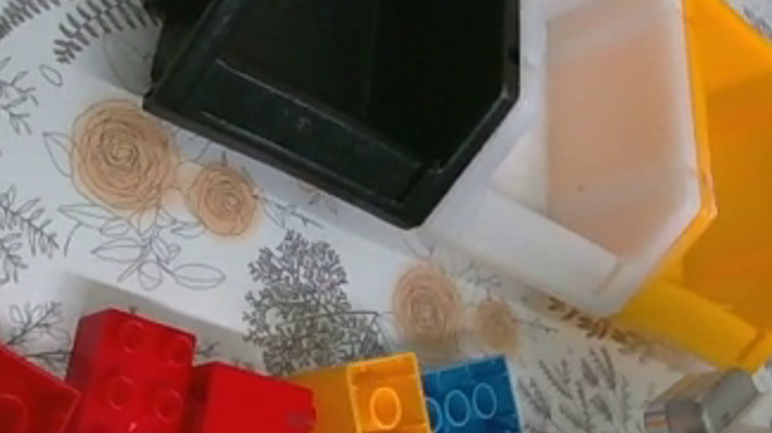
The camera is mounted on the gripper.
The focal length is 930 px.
Q1. right or left: where does the white container at 580,193 have to go to get to the black container at 336,3?
A. right
B. left
A1. B

Q2. Along the gripper's pointing axis, does a displacement of 20 cm bring the fingertips beyond the plane level with the white container at 580,193?
A. Yes
B. No
A2. B

Q3. To land on the white container at 580,193, should the black container at 336,3 move up or down on screen?
A. down
B. up
A3. A

